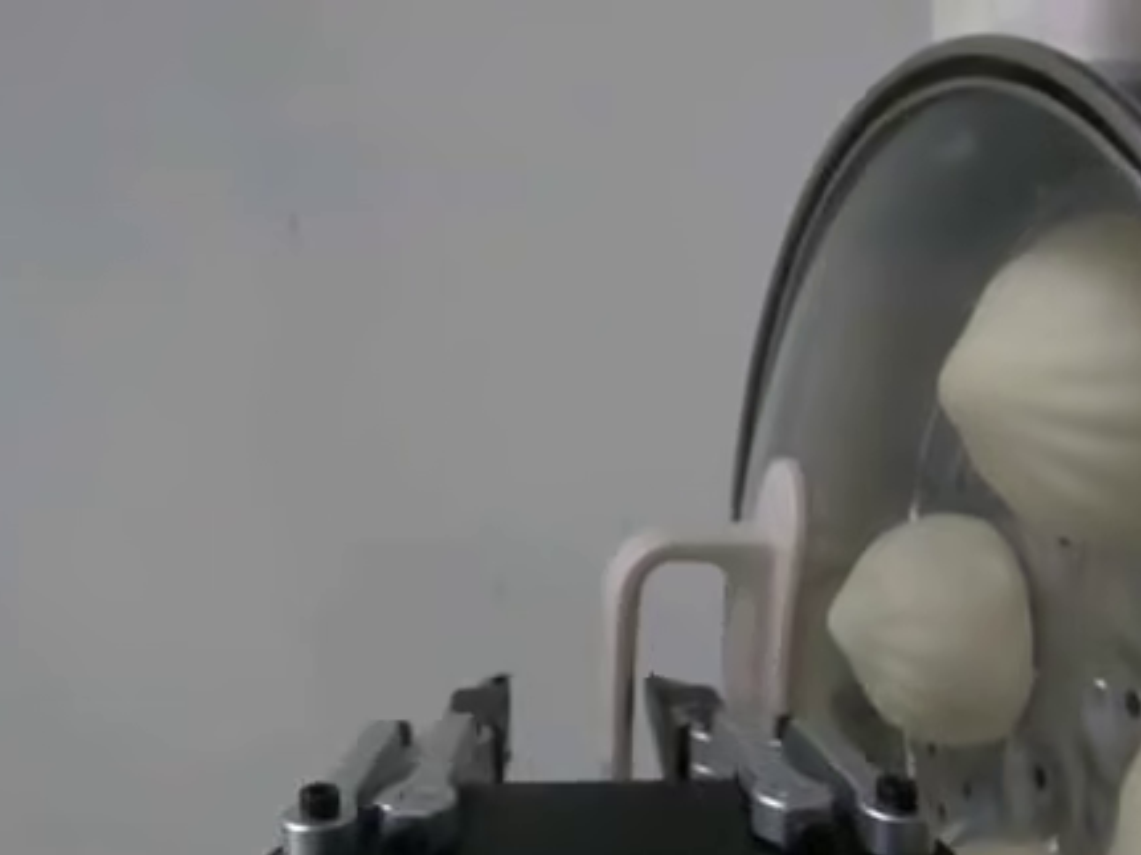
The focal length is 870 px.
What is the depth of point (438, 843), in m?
0.15
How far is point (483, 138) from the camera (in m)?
0.53
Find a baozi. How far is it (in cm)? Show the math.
Pixel: (930, 623)
Endpoints: (930, 517), (930, 739)
Size in pixels = 739 − 517 = 222 px
Actual size ≈ 7.1 cm
Depth = focal length × actual size / size in pixels = 870 × 7.1 / 222 = 27.8 cm
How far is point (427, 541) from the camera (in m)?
0.56
